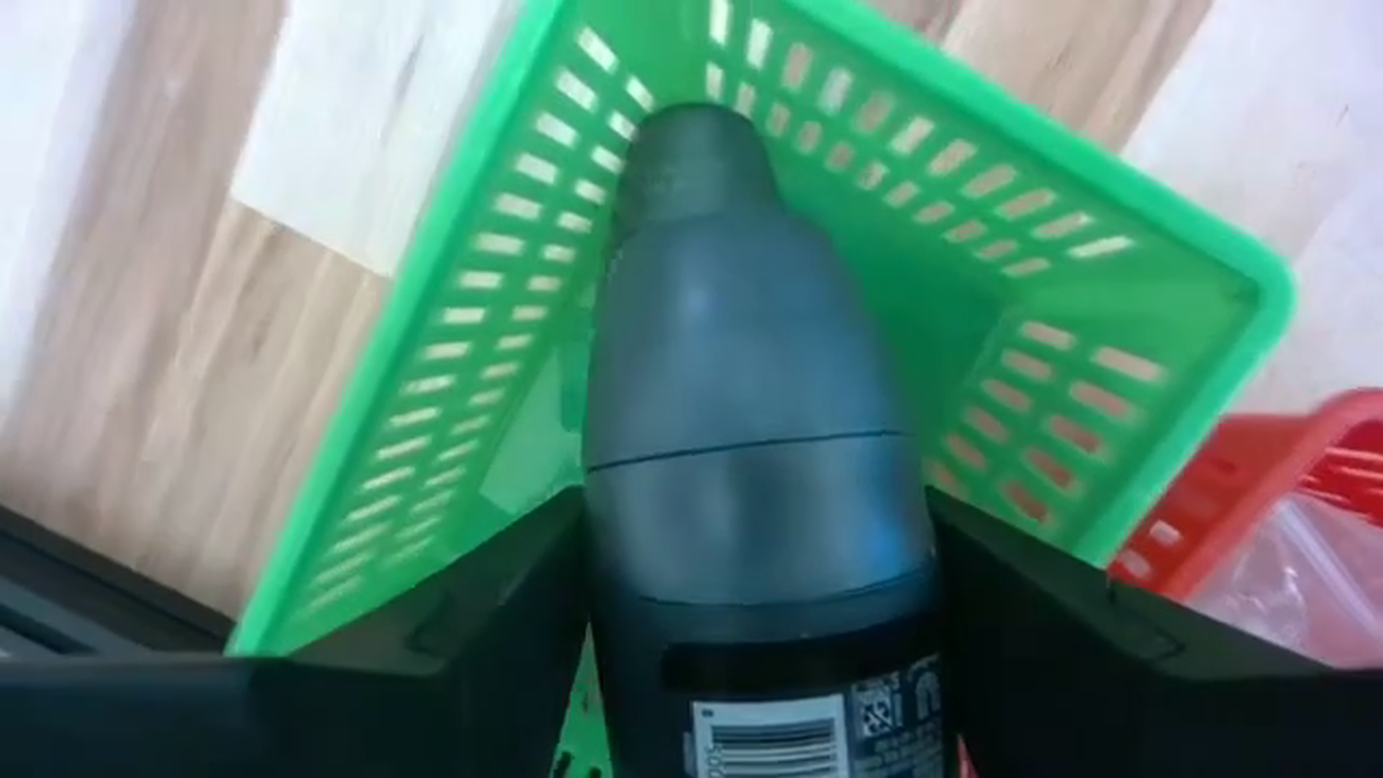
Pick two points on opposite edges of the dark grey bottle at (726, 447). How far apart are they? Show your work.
Actual size ≈ 4.0 cm
Endpoints: (585, 459), (912, 433)
Size in the image = √((912 − 585)² + (459 − 433)²) = 328 px
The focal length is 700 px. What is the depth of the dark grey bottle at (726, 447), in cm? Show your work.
Distance from the camera = focal length × actual size / size in the image = 700 × 4.0 / 328 = 8.5 cm
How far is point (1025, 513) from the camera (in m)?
0.12
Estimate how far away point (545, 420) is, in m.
0.16
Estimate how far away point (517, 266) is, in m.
0.12
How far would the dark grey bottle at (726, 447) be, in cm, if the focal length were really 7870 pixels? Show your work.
Distance from the camera = focal length × actual size / size in the image = 7870 × 4.0 / 328 = 96.0 cm
